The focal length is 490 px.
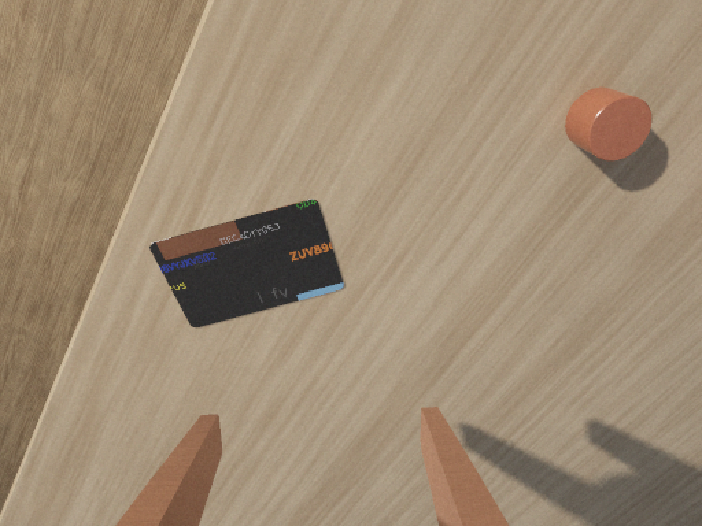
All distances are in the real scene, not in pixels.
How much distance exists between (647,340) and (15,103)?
105.4 centimetres

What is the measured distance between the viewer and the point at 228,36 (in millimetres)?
198

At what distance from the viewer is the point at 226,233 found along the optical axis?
9.44 inches

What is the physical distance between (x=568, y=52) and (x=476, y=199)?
2.95 inches

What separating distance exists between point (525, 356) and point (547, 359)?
0.59 inches

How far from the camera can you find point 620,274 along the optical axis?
0.276m

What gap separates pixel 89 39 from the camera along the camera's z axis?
0.859 m

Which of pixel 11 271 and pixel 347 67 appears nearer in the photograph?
pixel 347 67

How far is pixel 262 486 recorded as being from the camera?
33.6cm

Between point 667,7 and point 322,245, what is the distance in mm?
184

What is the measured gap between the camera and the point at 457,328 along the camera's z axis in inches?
11.17

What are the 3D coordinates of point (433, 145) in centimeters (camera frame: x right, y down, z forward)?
(3.9, -5.5, 22.9)

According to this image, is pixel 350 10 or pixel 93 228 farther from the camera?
pixel 93 228

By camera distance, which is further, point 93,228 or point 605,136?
point 93,228

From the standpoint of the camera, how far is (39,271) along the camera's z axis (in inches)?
42.03

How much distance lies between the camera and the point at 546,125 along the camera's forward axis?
229 millimetres

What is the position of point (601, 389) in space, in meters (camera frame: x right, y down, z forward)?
(0.164, 0.083, 0.320)

